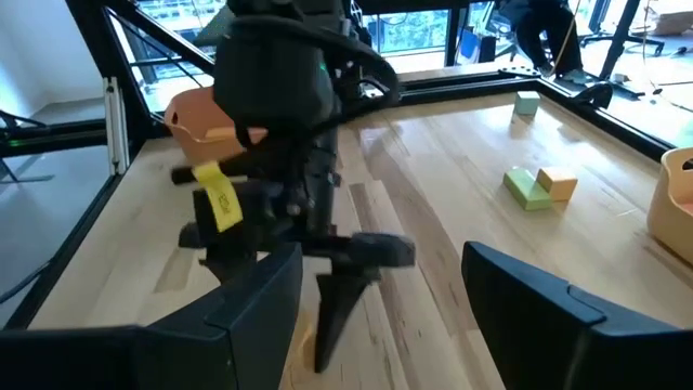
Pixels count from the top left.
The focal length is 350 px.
Question: What depth would a depth sensor at the camera report for the spot at column 85, row 356? In cm, please.
Answer: 3.6

Question: Give me the depth of the spot at column 436, row 324. In cm, please.
Answer: 29.1

Question: How far from the camera would you say the spot at column 243, row 62 is? In cm, please.
Answer: 18.2

Question: For my depth test, please say which of the spot at column 537, row 86 and the spot at column 558, row 223 is the farther object.
Answer: spot at column 537, row 86

Question: I want the one farther from the camera, the spot at column 513, row 26 or the spot at column 530, row 231.
Answer: spot at column 513, row 26

Question: The spot at column 436, row 324 from the spot at column 530, row 231, distance? In cm, please.
Answer: 15.9

